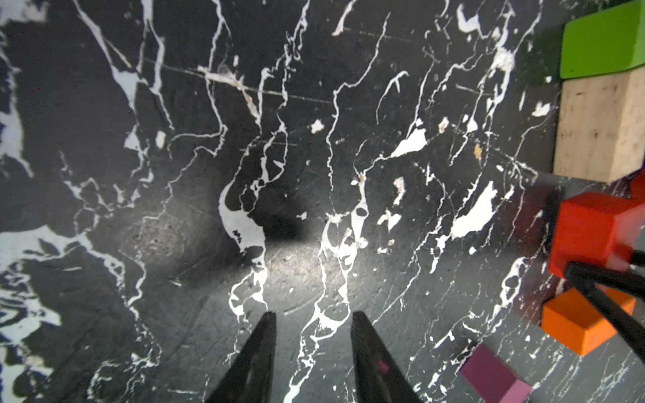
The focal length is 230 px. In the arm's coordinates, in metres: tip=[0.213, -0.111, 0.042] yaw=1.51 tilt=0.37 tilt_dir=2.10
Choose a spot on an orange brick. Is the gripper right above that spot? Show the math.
Orange brick: pixel (574, 323)
Where the gripper would land: (298, 279)
Error right in the picture ~ 0.225 m
Error up in the picture ~ -0.067 m
Picture right, in the arm's axes = (cos(yaw), sin(yaw)) = (cos(1.51), sin(1.51)) = (0.061, 0.998)
Picture up, in the arm's axes = (-sin(yaw), cos(yaw)) = (-0.998, 0.061)
Move = error right * picture right + error up * picture up = 0.225 * (0.061, 0.998) + (-0.067) * (-0.998, 0.061) = (0.081, 0.220) m
Target = tip + move = (0.213, -0.111) + (0.081, 0.220) = (0.294, 0.109) m
Distance to move = sqrt(0.081**2 + 0.220**2) = 0.234 m
Lined up (within 0.02 m)? 0.234 >= 0.02, so no
